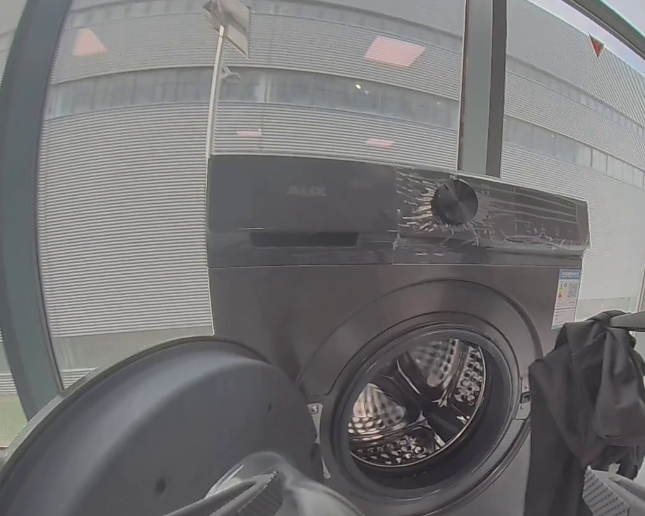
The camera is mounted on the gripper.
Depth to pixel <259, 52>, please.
98.6 cm.
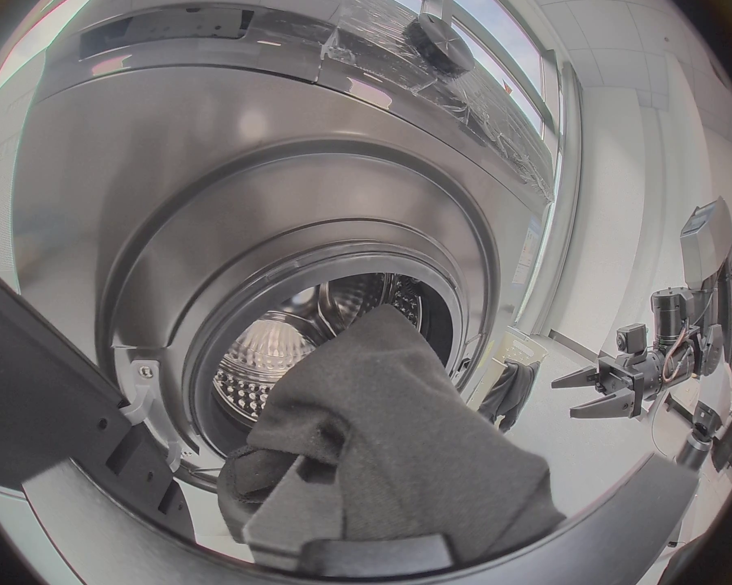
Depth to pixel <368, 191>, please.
13.6 cm.
